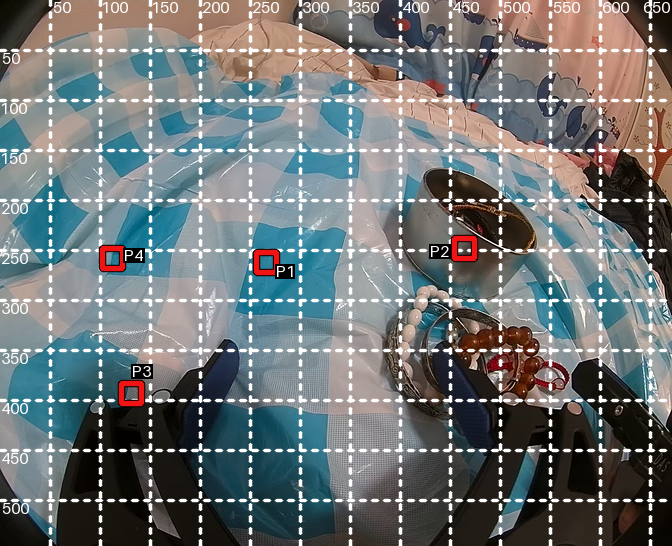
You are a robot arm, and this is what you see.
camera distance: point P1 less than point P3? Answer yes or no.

No.

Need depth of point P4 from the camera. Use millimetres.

98

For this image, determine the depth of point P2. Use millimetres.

113

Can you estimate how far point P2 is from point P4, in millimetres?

174

